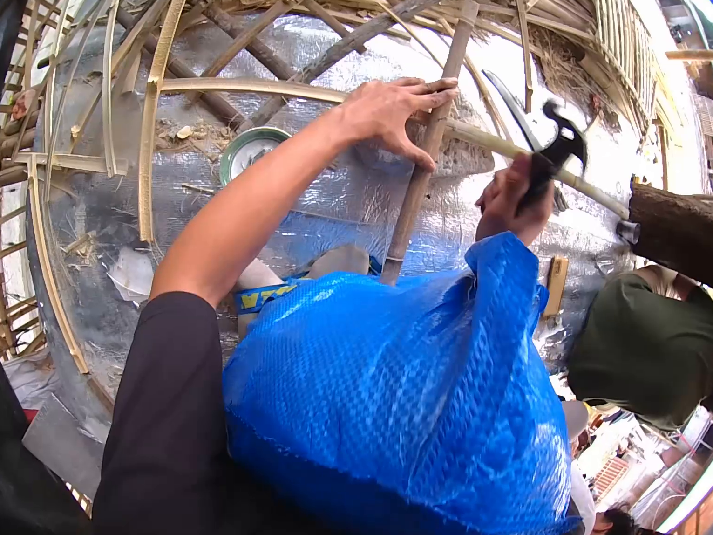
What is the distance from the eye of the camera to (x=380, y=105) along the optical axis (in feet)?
1.01

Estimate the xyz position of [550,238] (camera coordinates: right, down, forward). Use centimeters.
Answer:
(47.4, -7.2, 57.9)

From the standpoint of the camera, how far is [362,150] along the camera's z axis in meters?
0.42

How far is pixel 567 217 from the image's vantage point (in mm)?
583

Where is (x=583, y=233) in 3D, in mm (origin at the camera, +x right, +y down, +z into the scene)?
(624, -94, 602)

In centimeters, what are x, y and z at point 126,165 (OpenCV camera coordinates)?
(-36.0, -15.9, 31.9)

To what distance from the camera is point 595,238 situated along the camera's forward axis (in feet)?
2.04

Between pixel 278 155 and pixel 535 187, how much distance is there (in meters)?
0.25

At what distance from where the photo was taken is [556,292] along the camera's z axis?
0.62m

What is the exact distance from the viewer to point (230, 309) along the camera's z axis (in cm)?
45.5

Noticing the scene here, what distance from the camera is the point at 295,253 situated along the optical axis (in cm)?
46.6

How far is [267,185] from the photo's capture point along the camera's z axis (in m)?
0.25

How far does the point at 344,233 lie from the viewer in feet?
1.56
